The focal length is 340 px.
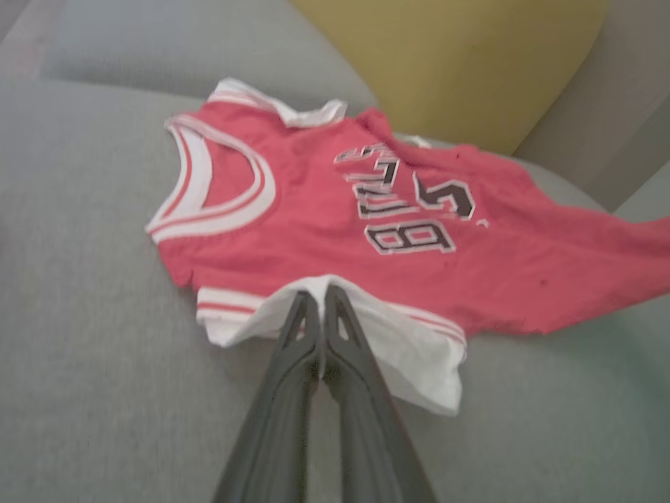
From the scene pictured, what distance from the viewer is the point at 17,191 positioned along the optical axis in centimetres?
18.9

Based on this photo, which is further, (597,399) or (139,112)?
(139,112)

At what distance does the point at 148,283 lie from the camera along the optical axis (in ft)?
0.580

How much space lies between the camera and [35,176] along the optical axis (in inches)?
7.93

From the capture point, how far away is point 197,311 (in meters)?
0.164

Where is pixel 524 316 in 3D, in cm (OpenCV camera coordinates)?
(13.9, 4.7, 25.2)

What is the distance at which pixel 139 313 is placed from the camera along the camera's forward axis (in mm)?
165

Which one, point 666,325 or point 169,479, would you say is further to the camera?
point 666,325

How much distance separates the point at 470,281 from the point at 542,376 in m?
0.082

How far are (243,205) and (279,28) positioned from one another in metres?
0.607

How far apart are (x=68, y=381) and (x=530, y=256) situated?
31.1cm

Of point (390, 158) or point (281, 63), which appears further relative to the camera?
point (281, 63)

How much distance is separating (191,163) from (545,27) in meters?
0.634

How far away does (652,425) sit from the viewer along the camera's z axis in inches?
10.27

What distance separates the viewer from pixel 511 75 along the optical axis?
62.1 cm

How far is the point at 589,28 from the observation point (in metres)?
0.614

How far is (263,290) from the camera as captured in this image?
7.34 inches

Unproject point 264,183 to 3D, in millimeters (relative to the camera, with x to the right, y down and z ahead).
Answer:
(-53, -51, 257)

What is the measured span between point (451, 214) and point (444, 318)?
0.112m

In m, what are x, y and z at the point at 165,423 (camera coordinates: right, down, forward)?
(-0.073, 0.074, 0.139)

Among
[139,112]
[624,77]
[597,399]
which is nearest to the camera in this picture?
[597,399]

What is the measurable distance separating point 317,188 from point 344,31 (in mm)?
771

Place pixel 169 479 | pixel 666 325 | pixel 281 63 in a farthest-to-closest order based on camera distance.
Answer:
pixel 281 63, pixel 666 325, pixel 169 479
